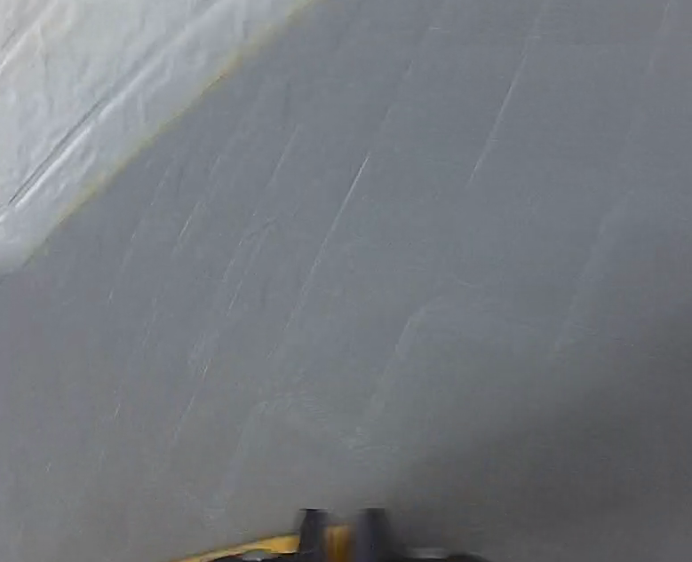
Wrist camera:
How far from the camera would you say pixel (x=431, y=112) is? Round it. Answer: about 25 centimetres
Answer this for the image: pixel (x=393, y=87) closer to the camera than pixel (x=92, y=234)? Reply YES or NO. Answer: YES
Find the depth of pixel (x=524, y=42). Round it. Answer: about 23 centimetres
